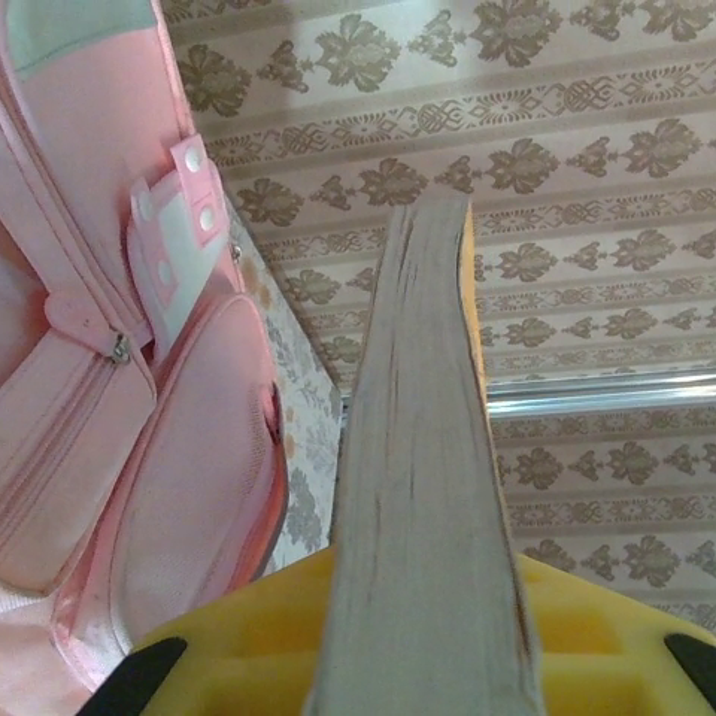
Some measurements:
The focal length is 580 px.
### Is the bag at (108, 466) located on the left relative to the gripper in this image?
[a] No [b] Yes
[b] Yes

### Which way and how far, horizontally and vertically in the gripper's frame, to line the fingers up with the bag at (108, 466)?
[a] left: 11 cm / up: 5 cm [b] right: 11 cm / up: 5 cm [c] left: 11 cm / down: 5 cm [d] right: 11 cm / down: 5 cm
[c] left: 11 cm / down: 5 cm

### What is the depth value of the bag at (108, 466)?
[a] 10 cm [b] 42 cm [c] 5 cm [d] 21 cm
[d] 21 cm

